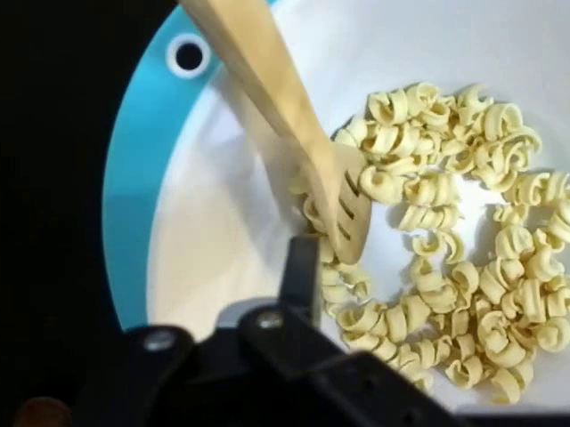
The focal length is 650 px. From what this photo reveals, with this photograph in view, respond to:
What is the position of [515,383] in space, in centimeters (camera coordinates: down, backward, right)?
(7.6, -28.0, 10.2)

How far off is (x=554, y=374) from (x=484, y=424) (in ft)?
0.656

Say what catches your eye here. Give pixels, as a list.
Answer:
- turquoise band (127, 214)
- wooden spoon (255, 55)

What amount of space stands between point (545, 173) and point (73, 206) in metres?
0.264

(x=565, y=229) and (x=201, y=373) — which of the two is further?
(x=565, y=229)

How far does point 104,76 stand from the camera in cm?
38.8

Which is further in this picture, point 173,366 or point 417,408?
point 173,366

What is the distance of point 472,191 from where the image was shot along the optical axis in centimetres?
28.8

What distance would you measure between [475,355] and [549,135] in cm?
10.4

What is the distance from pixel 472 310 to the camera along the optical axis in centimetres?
28.9

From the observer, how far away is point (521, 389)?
0.280 meters

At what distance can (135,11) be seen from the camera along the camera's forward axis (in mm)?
385

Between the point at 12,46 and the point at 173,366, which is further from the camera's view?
the point at 12,46

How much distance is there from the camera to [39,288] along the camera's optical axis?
399 millimetres

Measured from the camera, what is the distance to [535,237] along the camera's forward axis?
0.278 meters

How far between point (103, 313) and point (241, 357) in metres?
0.303

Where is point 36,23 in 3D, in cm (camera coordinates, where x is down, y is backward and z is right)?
(-10.7, -38.3, -13.7)

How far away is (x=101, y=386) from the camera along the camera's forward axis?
4.09 inches
